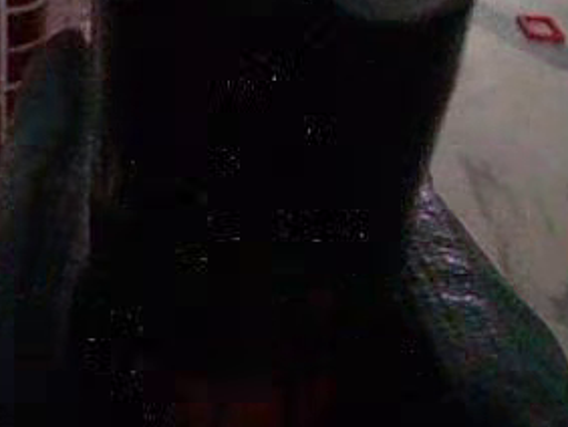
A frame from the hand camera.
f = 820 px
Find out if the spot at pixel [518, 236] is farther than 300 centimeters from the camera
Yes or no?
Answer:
No.
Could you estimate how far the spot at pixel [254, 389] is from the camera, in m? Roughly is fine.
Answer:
0.07 meters.
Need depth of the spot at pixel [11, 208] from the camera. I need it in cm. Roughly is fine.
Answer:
7 centimeters.
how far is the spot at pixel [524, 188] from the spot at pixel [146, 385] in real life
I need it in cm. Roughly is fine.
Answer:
118 centimeters.
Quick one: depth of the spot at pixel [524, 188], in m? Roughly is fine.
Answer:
1.19 meters.
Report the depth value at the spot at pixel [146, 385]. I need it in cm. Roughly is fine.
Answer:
7 centimeters.
